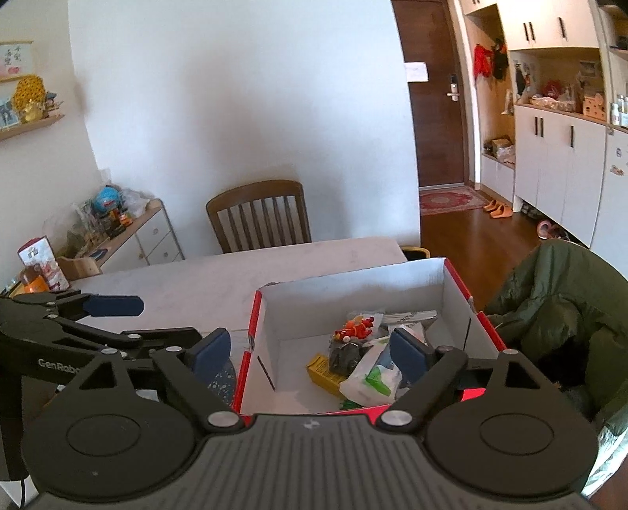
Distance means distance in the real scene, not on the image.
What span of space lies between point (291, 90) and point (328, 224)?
2.211 feet

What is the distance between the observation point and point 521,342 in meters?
0.586

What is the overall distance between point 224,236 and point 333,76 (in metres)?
0.884

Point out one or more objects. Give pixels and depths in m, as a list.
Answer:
- green jacket (550, 299): 0.498 m
- wooden chair (260, 214): 1.350 m

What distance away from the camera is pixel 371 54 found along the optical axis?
3.449 feet

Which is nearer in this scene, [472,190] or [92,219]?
[92,219]

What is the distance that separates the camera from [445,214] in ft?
7.900

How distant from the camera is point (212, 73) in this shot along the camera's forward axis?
3.560 feet

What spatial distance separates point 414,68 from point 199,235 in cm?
243.0

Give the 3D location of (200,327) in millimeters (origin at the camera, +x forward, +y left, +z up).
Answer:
(533, 221, -141)

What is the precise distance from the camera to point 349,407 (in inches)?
12.30

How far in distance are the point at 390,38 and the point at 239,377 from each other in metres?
1.366

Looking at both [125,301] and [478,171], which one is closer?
[125,301]

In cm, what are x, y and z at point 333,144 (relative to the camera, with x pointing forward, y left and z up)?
(127.3, -8.8, 50.3)

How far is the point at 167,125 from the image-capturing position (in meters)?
1.199

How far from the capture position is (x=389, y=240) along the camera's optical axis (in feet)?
2.255

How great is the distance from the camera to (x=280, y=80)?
3.672ft

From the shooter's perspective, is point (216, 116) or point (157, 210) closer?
point (216, 116)
